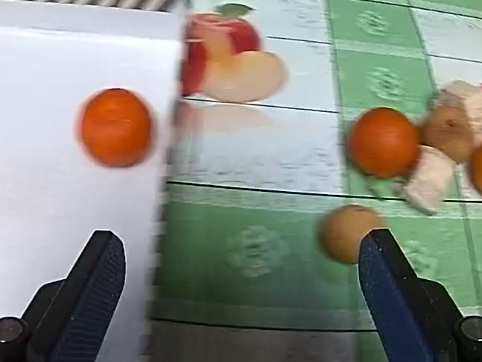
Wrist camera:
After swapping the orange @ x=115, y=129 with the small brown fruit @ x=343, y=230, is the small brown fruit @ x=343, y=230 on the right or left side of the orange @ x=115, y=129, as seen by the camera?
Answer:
left
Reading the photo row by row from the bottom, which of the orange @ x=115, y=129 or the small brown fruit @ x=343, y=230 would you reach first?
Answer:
the small brown fruit
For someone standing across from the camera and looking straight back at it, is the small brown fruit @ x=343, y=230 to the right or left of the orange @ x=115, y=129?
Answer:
left
